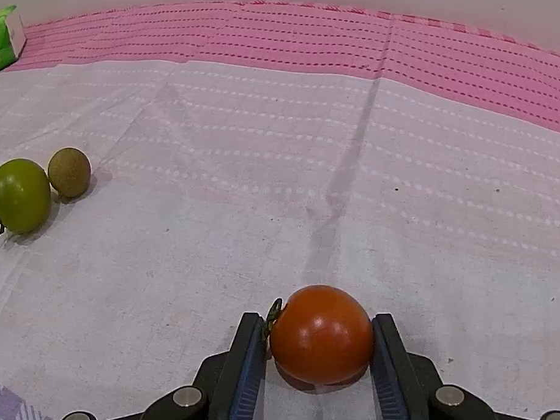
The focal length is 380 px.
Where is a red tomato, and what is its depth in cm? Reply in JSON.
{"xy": [322, 341], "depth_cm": 10.2}
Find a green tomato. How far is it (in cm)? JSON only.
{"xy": [19, 192], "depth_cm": 13.3}
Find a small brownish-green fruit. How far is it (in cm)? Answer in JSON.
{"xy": [70, 170], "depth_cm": 15.3}
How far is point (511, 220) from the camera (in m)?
0.162
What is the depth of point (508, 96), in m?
0.237
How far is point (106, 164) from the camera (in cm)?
18.2
